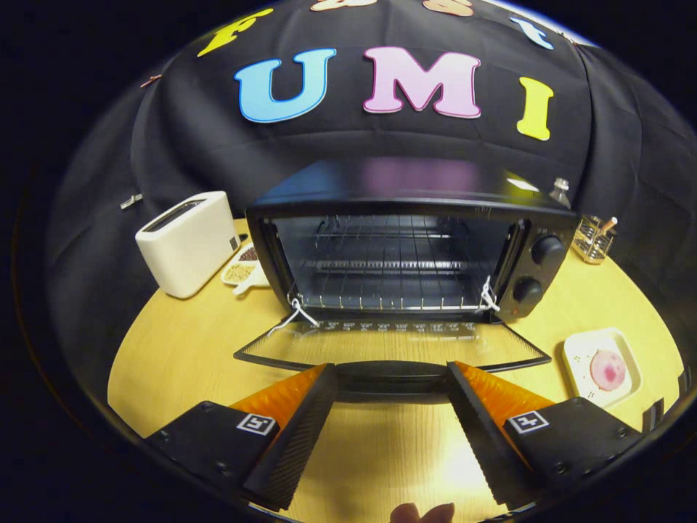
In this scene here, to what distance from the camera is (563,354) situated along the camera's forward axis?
0.644ft

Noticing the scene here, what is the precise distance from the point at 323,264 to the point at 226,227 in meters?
0.264

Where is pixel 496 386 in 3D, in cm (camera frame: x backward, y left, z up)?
(-8.7, -7.2, -7.4)

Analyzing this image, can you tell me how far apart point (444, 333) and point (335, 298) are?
0.531 ft

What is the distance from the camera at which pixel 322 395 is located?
0.356ft

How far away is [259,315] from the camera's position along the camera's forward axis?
35.1 cm

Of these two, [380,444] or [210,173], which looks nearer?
[380,444]

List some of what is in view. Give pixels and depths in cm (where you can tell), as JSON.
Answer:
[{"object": "pink round food", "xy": [606, 368]}, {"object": "black toaster oven", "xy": [398, 193], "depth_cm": 19.8}]

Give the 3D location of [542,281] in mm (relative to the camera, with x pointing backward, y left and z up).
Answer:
(-209, -224, -25)

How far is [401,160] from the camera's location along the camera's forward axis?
0.329 m

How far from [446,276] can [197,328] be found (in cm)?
43.0

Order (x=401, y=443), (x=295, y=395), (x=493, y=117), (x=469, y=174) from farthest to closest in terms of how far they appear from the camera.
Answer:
(x=493, y=117) > (x=469, y=174) > (x=401, y=443) > (x=295, y=395)

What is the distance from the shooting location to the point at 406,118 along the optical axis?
566 millimetres

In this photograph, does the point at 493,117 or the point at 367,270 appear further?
the point at 493,117

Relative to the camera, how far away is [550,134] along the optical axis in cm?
48.8

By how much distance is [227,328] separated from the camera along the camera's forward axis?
0.333 metres

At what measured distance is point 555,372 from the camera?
0.606 ft

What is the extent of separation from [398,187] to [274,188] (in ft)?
0.461
